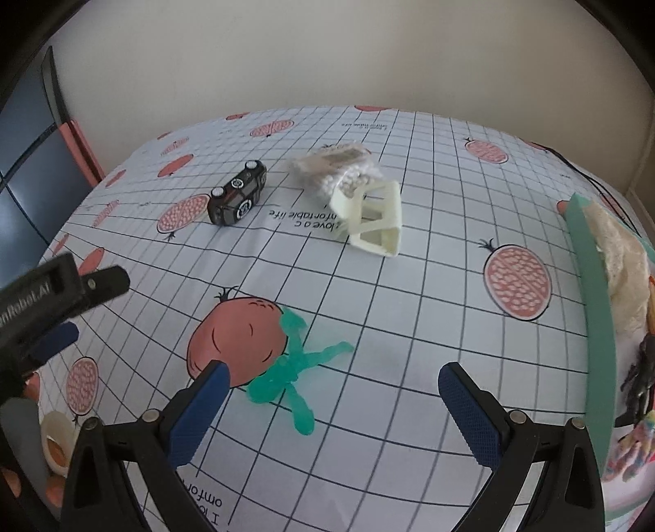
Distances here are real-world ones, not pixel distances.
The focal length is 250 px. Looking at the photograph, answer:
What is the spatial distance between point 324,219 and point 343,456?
0.166 m

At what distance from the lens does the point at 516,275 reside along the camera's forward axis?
14.8cm

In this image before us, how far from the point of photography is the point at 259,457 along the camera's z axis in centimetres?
10.7

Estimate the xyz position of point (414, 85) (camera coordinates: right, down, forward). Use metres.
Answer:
(0.160, -0.391, 0.347)

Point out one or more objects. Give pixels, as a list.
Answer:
- teal tray (595,323)

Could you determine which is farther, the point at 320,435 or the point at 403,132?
the point at 403,132

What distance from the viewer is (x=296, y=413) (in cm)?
11.4

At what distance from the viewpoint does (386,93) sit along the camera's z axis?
1.251 ft

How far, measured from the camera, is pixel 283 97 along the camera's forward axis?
44.5cm

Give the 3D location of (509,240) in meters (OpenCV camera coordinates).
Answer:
(0.145, -0.039, 0.166)

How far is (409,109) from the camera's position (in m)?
0.394

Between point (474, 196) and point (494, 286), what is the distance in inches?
4.05

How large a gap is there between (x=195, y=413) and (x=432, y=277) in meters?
0.151

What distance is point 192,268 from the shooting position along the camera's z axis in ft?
0.609

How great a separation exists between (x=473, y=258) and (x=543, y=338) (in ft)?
0.255

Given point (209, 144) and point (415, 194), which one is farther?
point (209, 144)

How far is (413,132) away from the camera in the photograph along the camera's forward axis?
281 mm

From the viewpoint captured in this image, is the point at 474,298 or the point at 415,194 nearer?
the point at 474,298
